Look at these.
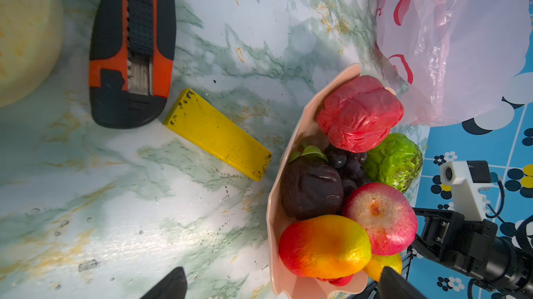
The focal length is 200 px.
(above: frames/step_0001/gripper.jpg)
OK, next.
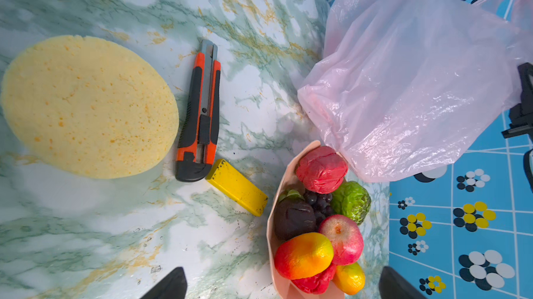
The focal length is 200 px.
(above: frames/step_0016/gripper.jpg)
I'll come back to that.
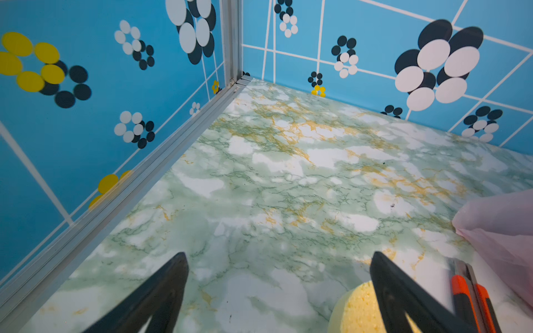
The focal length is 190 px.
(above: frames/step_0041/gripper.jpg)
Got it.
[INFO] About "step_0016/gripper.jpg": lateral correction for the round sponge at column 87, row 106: Left
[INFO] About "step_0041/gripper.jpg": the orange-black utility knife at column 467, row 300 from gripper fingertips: 23 centimetres
